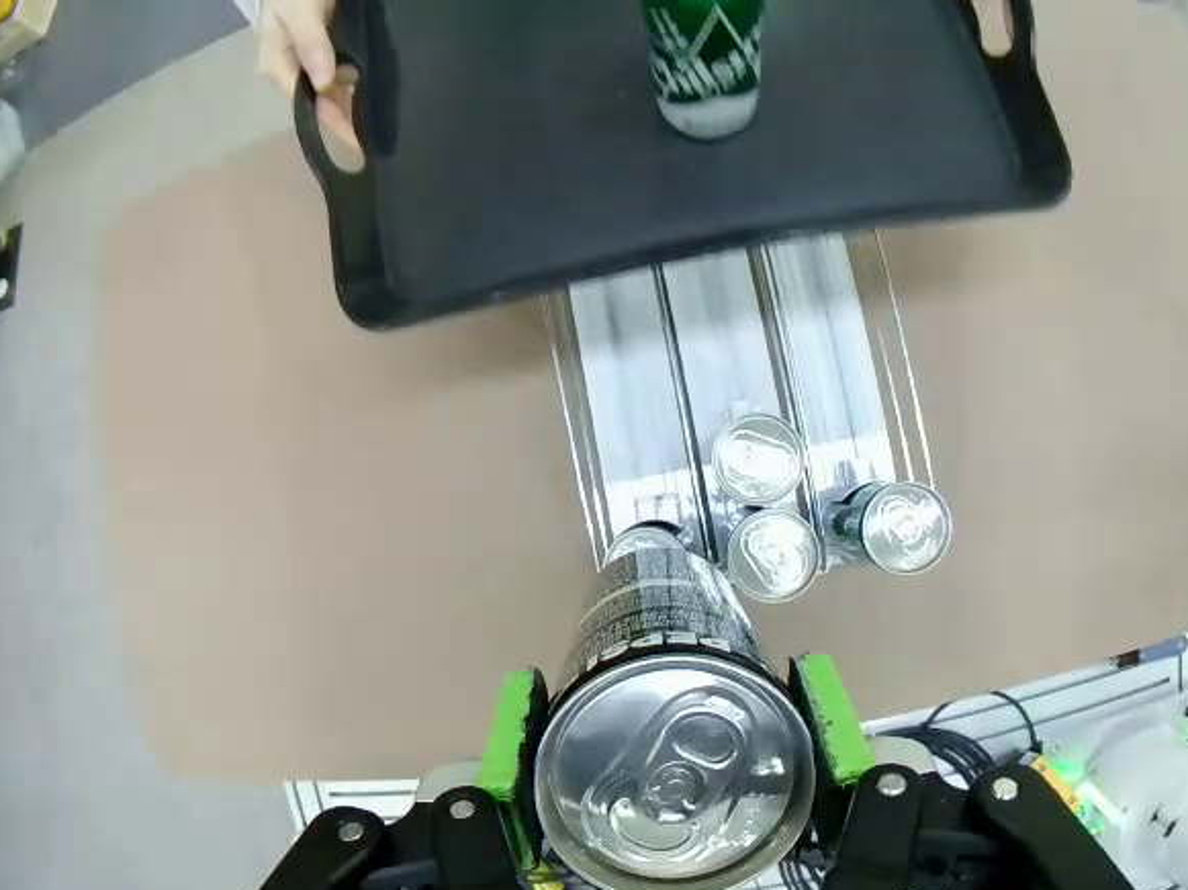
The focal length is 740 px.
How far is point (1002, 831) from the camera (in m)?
0.094
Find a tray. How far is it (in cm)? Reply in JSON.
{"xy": [534, 144], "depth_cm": 38.9}
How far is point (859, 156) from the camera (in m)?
0.367
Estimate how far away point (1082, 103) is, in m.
0.499
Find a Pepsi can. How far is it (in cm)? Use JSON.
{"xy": [673, 760], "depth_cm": 12.8}
